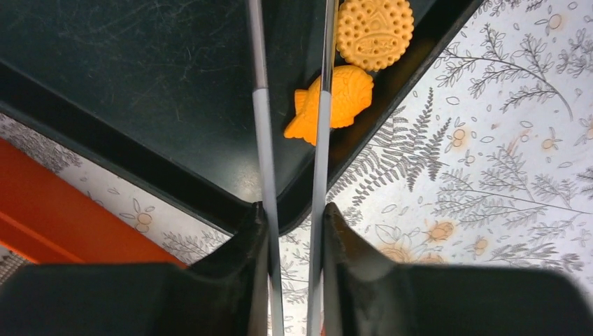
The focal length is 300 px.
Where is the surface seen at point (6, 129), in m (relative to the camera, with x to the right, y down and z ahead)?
(-0.179, -0.025, 0.183)

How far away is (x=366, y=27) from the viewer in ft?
0.580

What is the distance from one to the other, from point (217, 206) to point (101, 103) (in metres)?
0.096

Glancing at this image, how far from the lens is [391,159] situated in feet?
0.735

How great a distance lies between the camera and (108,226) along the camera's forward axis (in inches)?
7.90

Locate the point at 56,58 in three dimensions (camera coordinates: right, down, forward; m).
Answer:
(-0.140, -0.065, 0.173)

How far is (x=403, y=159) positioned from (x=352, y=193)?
0.151 ft

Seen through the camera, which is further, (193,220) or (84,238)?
(193,220)

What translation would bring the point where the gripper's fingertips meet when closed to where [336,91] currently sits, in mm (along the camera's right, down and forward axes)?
(23, -66, 31)

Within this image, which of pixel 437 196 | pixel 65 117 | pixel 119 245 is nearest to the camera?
pixel 65 117

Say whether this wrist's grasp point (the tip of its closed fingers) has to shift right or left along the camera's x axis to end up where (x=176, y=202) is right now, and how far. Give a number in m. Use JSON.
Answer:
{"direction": "left", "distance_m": 0.076}

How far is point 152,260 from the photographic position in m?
0.213

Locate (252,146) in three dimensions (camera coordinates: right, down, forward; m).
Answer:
(-0.032, -0.017, 0.207)

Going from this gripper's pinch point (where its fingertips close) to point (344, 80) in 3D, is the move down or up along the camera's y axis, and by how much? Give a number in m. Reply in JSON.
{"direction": "up", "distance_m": 0.072}

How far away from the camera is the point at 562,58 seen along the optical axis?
21.3 centimetres

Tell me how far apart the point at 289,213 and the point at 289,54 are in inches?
4.09

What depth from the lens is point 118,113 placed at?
18.8 centimetres

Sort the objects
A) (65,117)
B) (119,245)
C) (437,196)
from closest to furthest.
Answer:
1. (65,117)
2. (119,245)
3. (437,196)

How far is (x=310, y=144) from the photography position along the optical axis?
21.0 centimetres

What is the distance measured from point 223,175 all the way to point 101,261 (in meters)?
0.089

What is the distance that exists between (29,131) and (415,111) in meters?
0.251

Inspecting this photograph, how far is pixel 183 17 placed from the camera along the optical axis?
174 mm

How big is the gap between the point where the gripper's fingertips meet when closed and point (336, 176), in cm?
5.6

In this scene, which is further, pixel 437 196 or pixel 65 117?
pixel 437 196

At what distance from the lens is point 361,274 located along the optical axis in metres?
0.064

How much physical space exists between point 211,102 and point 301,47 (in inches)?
2.61

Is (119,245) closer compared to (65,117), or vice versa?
(65,117)
